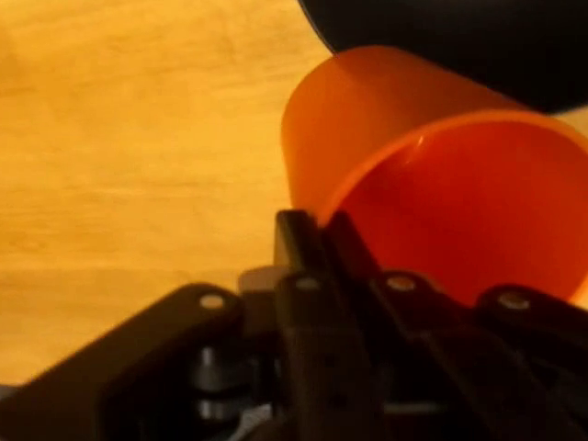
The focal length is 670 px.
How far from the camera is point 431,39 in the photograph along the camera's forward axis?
1.093 ft

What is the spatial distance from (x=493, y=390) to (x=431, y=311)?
1.11 inches

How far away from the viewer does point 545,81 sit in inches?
12.38

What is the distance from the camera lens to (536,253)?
0.206 metres

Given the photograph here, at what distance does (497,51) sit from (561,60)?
2.9cm

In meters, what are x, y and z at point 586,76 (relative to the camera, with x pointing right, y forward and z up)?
(0.123, 0.305, 0.062)

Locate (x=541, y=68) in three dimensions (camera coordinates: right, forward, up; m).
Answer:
(0.110, 0.319, 0.069)

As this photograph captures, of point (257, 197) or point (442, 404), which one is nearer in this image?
point (442, 404)

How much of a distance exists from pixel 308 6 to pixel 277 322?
21.2 centimetres

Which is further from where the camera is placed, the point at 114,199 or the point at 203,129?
the point at 114,199

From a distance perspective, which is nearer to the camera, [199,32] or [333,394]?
[333,394]

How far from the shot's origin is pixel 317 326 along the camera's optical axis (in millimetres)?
109

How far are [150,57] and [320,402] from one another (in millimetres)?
347

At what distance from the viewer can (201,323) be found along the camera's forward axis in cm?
11.3

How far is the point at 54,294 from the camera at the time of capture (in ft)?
1.842

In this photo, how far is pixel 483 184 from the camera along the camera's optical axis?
229 mm

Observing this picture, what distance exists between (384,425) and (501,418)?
1.6 centimetres

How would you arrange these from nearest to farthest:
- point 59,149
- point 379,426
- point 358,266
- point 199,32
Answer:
1. point 379,426
2. point 358,266
3. point 199,32
4. point 59,149

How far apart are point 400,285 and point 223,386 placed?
1.50 inches

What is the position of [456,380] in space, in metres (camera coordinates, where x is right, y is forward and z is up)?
(0.022, 0.098, -0.022)

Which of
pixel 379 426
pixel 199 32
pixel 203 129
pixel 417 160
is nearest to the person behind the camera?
pixel 379 426

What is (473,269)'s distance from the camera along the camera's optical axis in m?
0.218

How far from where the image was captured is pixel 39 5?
0.395 meters
